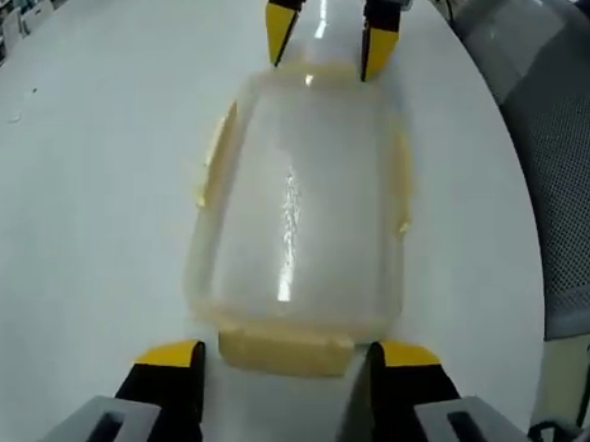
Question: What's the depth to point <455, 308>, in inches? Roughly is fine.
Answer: Around 5 in

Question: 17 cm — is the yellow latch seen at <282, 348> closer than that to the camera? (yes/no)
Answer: Yes

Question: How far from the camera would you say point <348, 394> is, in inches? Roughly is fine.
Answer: Around 4 in

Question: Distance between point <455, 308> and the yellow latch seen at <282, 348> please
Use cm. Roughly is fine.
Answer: Around 10 cm

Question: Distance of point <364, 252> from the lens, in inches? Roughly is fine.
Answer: Around 5 in

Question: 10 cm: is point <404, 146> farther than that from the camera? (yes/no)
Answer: Yes

